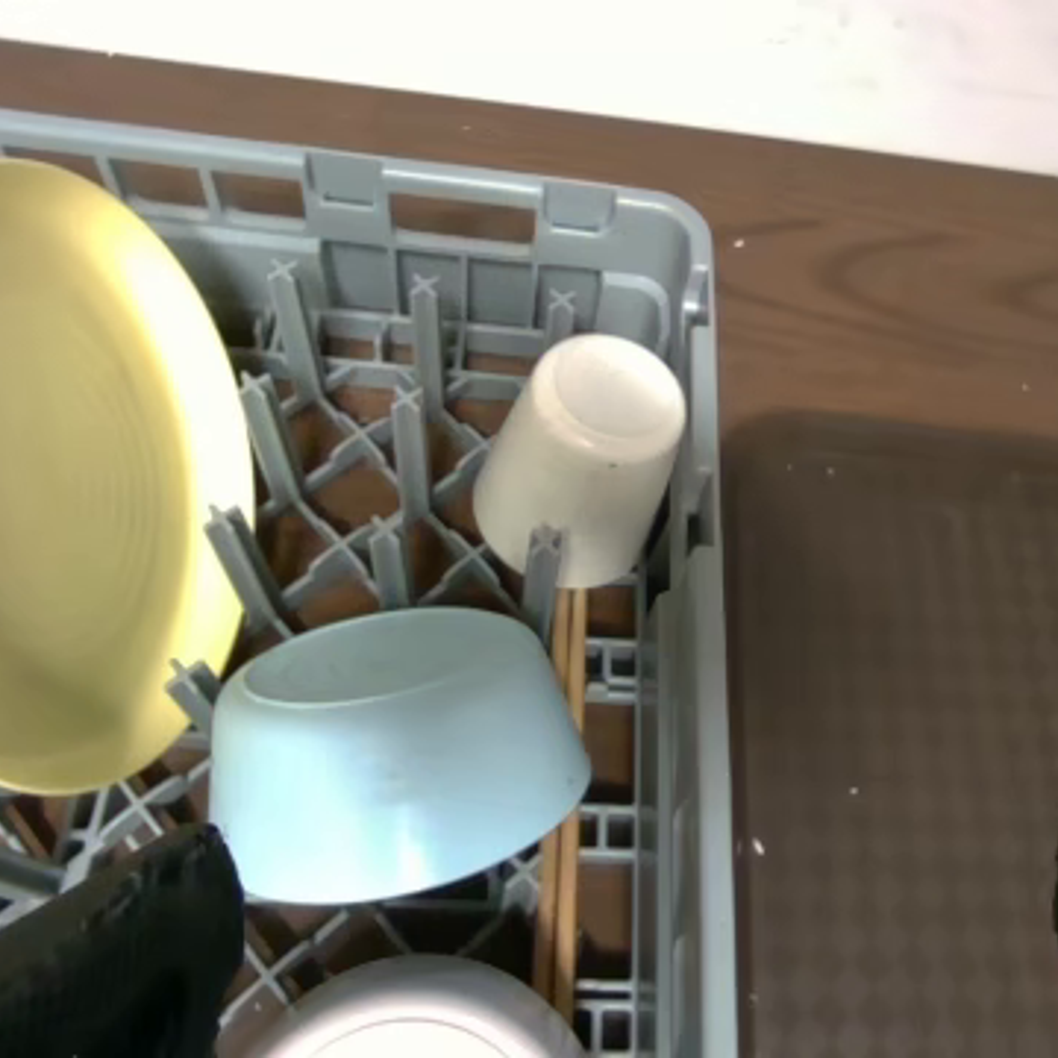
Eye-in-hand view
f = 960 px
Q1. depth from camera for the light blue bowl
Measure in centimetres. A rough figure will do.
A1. about 25 centimeters

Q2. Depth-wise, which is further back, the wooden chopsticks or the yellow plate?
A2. the wooden chopsticks

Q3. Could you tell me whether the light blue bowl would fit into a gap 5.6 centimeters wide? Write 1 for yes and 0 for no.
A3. 0

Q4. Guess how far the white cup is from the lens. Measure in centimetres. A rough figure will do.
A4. about 33 centimeters

